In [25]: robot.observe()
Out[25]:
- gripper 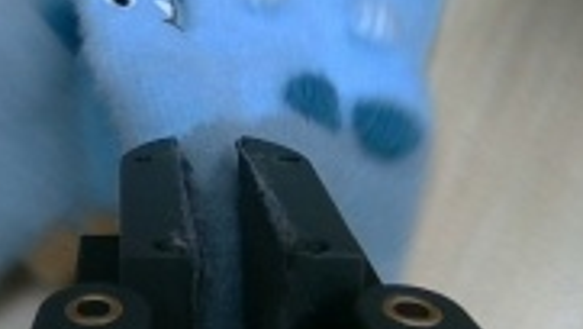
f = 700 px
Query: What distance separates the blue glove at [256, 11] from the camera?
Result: Along the camera's viewing axis, the blue glove at [256, 11] is 13.7 cm out.
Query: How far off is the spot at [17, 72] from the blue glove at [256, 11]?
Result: The real-world distance between the blue glove at [256, 11] and the spot at [17, 72] is approximately 4.8 cm.
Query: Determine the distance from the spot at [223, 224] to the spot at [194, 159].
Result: Between the spot at [223, 224] and the spot at [194, 159], the distance is 1.1 cm.
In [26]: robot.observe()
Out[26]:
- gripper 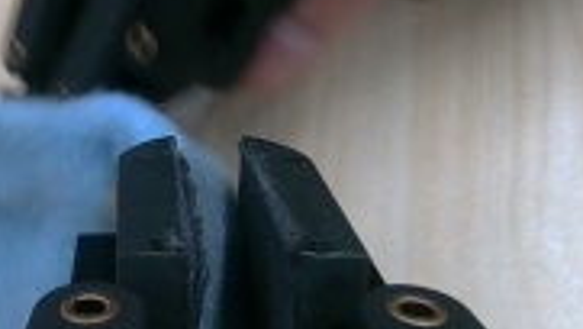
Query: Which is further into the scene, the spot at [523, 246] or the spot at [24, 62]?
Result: Depth comparison of the spot at [523, 246] and the spot at [24, 62]: the farther is the spot at [523, 246].
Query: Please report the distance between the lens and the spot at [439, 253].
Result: The spot at [439, 253] is at a depth of 15.2 cm.
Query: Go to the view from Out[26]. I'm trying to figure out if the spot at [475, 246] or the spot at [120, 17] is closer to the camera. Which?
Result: For the spot at [475, 246] versus the spot at [120, 17], closer to the camera is the spot at [120, 17].
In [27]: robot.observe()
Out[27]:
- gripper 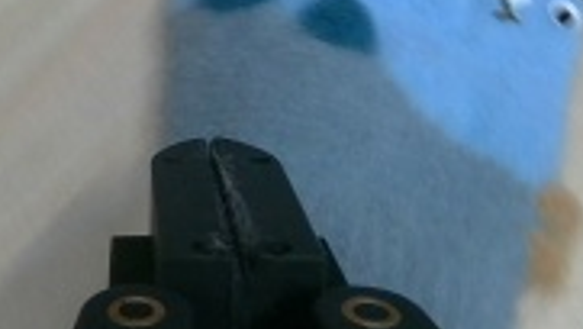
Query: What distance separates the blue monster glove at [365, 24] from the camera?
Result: The photo places the blue monster glove at [365, 24] at a depth of 11.8 cm.
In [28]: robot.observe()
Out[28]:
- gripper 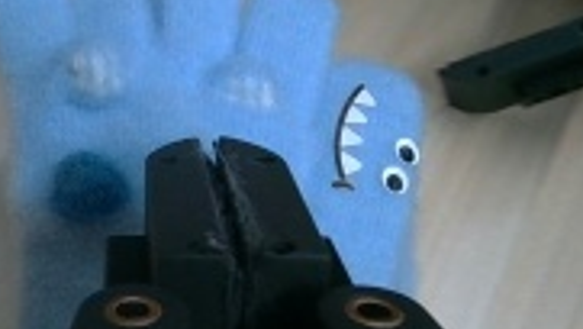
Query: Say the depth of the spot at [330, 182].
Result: Relative to the camera, the spot at [330, 182] sits at a depth of 12.9 cm.
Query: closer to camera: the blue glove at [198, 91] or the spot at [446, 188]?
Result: In the comparison between the blue glove at [198, 91] and the spot at [446, 188], the closer to the camera is the blue glove at [198, 91].
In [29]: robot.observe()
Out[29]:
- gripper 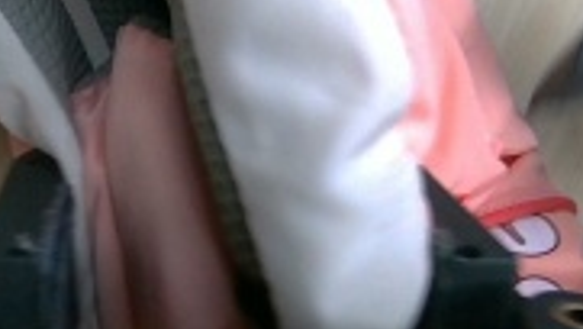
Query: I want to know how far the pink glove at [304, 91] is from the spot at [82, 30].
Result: The distance from the pink glove at [304, 91] to the spot at [82, 30] is 3.3 cm.
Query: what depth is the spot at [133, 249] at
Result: The spot at [133, 249] sits 7.9 cm from the camera.
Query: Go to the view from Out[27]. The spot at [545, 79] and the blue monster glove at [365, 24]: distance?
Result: The distance from the spot at [545, 79] to the blue monster glove at [365, 24] is 4.1 cm.
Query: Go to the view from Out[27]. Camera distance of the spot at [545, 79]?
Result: Seen from the camera, the spot at [545, 79] lies at a depth of 14.0 cm.
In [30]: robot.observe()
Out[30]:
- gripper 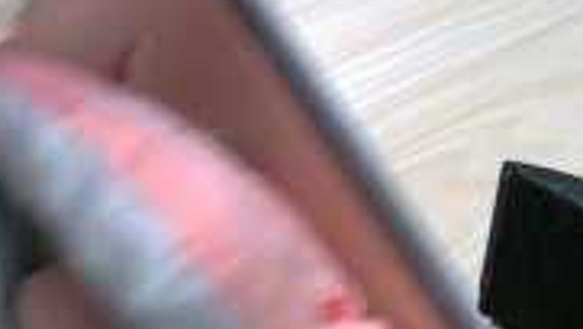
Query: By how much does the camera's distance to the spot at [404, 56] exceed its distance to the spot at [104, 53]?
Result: The range offset of the spot at [404, 56] beyond the spot at [104, 53] is 10.5 cm.
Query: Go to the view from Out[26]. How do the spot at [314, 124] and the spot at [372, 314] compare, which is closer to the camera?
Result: In the depth comparison of the spot at [314, 124] and the spot at [372, 314], the closer one is the spot at [372, 314].
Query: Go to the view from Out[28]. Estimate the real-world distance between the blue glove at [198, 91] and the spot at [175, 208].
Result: The real-world distance between the blue glove at [198, 91] and the spot at [175, 208] is approximately 3.9 cm.
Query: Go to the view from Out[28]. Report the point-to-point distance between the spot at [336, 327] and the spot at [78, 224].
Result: The actual distance between the spot at [336, 327] and the spot at [78, 224] is close to 4.7 cm.
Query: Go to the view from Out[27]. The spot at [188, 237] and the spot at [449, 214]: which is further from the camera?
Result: Of the spot at [188, 237] and the spot at [449, 214], the more remote from the camera is the spot at [449, 214].
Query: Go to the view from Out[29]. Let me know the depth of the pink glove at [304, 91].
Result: In camera coordinates, the pink glove at [304, 91] has a depth of 7.1 cm.
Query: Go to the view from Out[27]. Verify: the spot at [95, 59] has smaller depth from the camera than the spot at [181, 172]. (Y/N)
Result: N
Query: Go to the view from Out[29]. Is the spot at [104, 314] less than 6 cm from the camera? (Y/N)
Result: N
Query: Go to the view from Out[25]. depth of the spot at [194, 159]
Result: The camera's distance to the spot at [194, 159] comes out to 10.3 cm.
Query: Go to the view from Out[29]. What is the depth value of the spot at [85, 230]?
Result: The range from the camera to the spot at [85, 230] is 8.1 cm.
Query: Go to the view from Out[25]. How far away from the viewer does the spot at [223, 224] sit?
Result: The spot at [223, 224] sits 9.8 cm from the camera.
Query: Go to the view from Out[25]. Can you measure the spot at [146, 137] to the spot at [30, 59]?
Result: The distance of the spot at [146, 137] from the spot at [30, 59] is about 3.3 cm.
